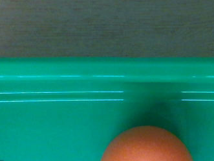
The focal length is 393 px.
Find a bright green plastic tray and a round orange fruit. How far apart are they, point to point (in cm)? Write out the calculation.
Bright green plastic tray: pixel (139, 70), depth ≈ 21.6 cm
Round orange fruit: pixel (147, 152), depth ≈ 27.4 cm
Offset in the image plane ≈ 6.3 cm
Depth offset = 27.4 - 21.6 = 5.8 cm
Straight-line distance = √(offset in the image plane² + depth offset²) = √(6.3² + 5.8²) = 8.6 cm
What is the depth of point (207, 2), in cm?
35.0
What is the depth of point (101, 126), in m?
0.338
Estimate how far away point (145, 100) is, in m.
0.340
